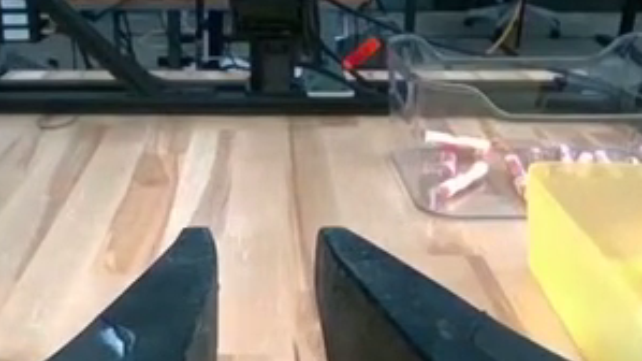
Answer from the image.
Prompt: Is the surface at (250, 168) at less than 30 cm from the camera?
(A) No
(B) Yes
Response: A

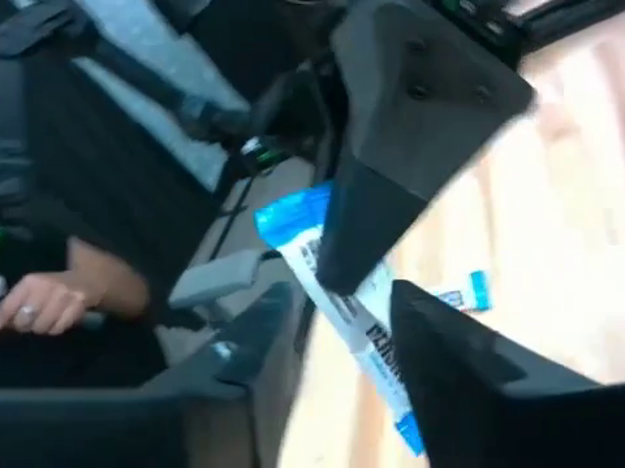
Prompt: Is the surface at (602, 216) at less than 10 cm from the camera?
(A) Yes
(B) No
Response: B

